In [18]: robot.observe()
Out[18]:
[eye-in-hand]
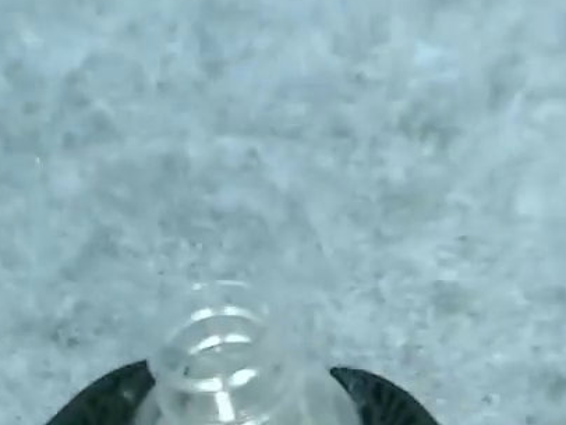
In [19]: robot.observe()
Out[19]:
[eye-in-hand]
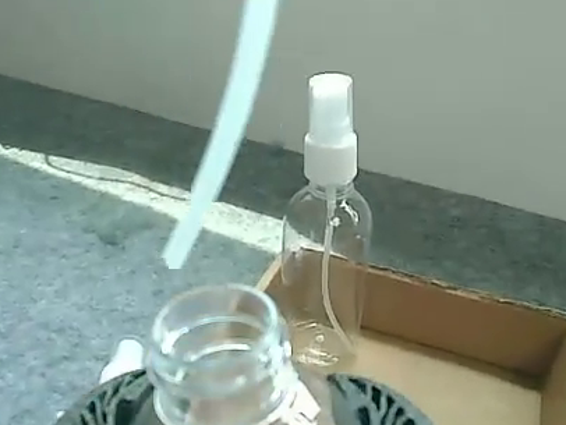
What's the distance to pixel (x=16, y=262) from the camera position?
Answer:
Depth: 385 mm.
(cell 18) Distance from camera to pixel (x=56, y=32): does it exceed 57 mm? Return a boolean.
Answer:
True
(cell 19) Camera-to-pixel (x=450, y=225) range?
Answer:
The depth is 439 mm.
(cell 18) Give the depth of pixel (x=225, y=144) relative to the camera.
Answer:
Looks like 107 mm.
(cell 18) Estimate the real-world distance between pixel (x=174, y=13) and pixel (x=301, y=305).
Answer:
58 mm or so.
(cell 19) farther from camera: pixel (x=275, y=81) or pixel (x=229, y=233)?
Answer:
It would be pixel (x=275, y=81).
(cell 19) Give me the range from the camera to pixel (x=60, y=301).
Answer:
355 mm.
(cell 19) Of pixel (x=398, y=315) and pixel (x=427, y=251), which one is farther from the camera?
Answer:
It's pixel (x=427, y=251).
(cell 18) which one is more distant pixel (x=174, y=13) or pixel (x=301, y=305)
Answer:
Pixel (x=301, y=305), I'd say.
